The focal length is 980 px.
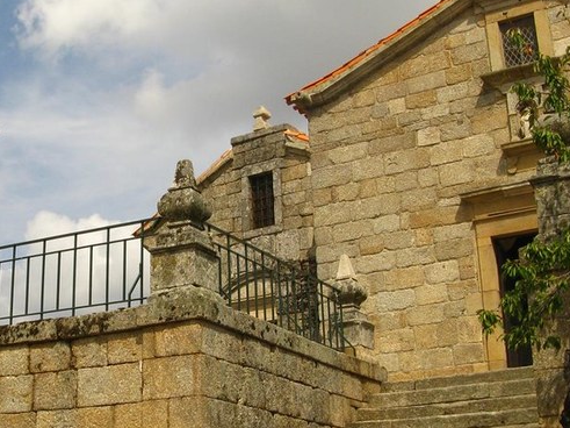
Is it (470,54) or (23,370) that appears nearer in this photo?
(23,370)

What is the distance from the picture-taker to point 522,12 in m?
13.7

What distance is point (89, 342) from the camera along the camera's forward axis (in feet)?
28.0

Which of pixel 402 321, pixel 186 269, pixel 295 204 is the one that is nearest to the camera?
pixel 186 269

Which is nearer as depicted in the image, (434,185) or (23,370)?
(23,370)

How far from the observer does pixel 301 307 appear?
36.5ft

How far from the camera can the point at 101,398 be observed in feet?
27.3

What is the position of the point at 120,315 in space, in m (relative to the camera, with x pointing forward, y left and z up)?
(8.39, 1.42, -0.88)

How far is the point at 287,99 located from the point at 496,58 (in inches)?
122

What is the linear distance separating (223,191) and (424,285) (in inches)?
214

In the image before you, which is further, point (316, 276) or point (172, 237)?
point (316, 276)

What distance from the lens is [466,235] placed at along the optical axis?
13.1 m

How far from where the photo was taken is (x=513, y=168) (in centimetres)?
1302

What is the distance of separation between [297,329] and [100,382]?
249 cm

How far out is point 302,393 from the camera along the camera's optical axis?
30.9 ft

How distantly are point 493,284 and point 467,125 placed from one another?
2.26m

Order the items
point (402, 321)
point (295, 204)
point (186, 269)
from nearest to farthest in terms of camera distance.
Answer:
1. point (186, 269)
2. point (402, 321)
3. point (295, 204)

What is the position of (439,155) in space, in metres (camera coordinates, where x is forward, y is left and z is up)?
(13.60, -2.12, 0.81)

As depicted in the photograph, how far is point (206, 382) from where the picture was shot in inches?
312

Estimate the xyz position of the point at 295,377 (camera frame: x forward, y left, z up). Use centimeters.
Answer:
(936, -10, -156)

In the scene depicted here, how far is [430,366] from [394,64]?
14.6 feet

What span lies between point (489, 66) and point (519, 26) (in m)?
0.74

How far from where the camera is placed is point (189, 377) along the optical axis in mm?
7905
